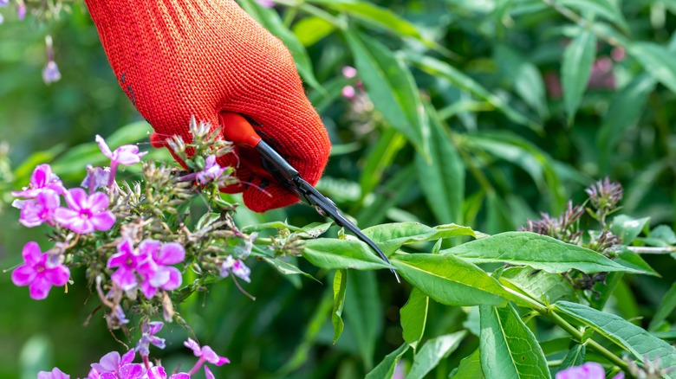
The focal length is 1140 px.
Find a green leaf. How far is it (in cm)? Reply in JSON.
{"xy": [535, 253], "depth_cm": 56.5}
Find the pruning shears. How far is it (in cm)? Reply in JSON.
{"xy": [289, 175], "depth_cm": 59.8}
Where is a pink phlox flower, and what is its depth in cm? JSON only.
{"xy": [85, 212], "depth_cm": 51.6}
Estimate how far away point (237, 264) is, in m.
0.522
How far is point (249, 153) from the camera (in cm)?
62.1
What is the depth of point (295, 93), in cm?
63.0
